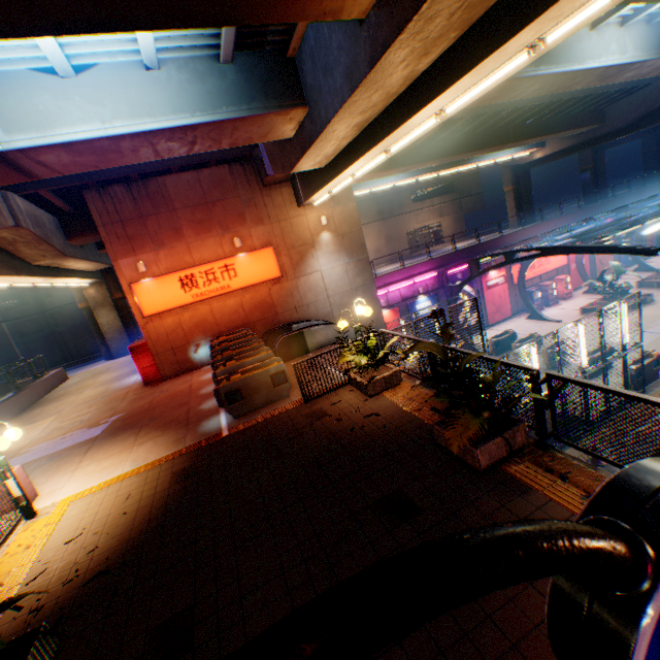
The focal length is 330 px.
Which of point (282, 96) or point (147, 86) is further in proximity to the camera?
point (282, 96)

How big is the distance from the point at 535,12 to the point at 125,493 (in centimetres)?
1142

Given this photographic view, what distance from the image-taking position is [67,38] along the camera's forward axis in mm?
6625

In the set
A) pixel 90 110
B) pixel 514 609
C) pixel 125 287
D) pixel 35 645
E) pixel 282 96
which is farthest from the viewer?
pixel 125 287

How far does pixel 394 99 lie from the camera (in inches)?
316

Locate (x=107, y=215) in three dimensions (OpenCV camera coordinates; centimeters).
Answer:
(-957, -495, 1421)

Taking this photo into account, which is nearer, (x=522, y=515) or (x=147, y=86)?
(x=522, y=515)

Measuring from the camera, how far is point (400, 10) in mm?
5227

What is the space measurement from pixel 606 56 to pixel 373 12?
13.5 meters

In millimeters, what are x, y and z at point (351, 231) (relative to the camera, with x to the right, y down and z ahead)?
(1170, -5451, 18266)

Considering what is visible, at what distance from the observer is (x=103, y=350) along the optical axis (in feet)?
87.4

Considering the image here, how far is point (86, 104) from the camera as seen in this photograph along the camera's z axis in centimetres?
747

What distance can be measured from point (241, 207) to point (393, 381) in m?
12.1

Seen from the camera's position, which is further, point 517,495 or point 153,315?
point 153,315

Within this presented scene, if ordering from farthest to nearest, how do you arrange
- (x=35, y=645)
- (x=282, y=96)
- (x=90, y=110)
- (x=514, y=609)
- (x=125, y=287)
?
(x=125, y=287), (x=282, y=96), (x=90, y=110), (x=35, y=645), (x=514, y=609)

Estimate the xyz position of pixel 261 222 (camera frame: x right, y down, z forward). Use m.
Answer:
(-3.43, -5.39, 16.50)

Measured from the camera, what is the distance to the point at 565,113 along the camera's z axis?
2738cm

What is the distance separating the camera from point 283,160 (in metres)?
12.4

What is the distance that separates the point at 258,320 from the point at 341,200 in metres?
7.85

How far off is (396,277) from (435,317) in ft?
66.5

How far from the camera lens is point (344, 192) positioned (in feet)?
58.5

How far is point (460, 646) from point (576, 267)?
35.0 m

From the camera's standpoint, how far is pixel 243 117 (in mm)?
8672
